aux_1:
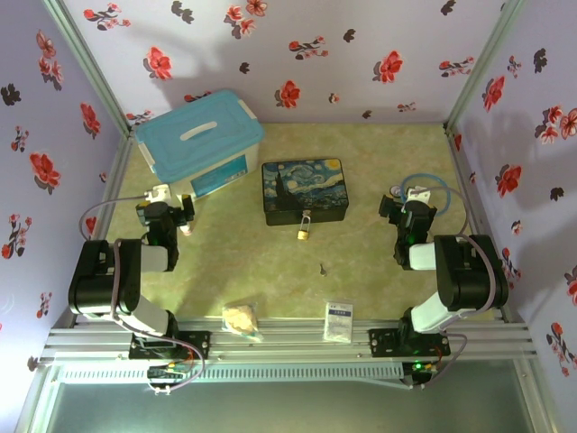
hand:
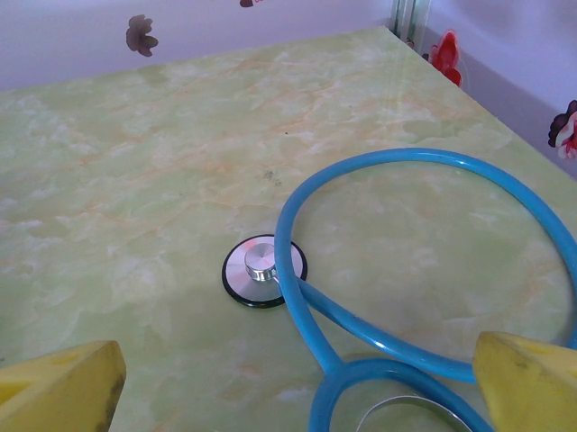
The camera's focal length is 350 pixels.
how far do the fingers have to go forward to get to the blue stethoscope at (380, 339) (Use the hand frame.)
0.044 m
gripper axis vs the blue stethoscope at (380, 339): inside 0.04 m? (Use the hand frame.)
no
